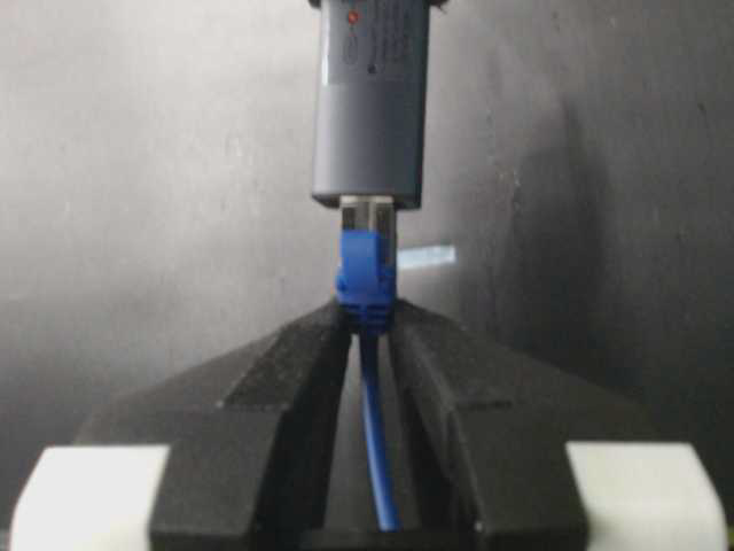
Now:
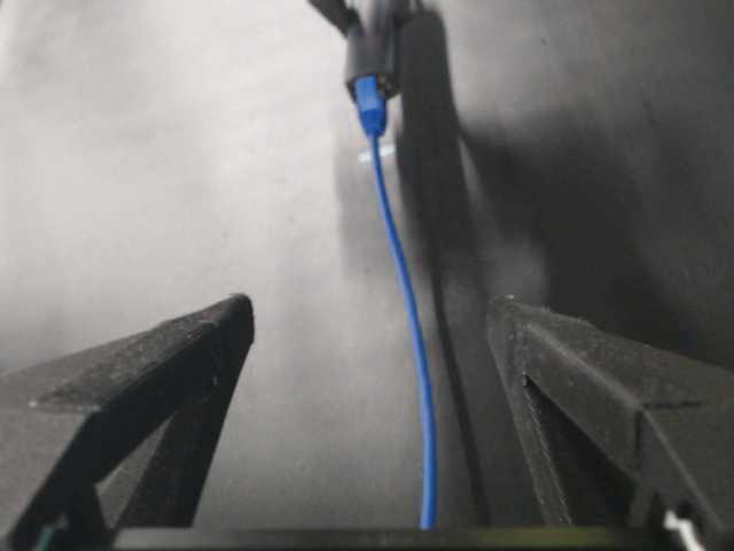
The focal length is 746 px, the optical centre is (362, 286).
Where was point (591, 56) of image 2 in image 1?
out of view
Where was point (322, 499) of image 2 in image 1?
out of view
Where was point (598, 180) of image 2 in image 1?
out of view
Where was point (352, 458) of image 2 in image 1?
out of view
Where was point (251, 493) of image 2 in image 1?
out of view
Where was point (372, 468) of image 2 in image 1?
out of view
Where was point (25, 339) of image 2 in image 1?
out of view
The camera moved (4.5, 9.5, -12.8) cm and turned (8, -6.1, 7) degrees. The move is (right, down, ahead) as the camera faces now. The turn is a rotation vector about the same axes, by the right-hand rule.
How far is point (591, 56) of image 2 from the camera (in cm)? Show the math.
Same point in image 1: out of view, so can't triangulate
Depth by eye: about 35.3 cm
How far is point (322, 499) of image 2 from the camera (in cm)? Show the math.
Same point in image 1: out of view, so can't triangulate
Depth by eye: about 27.8 cm
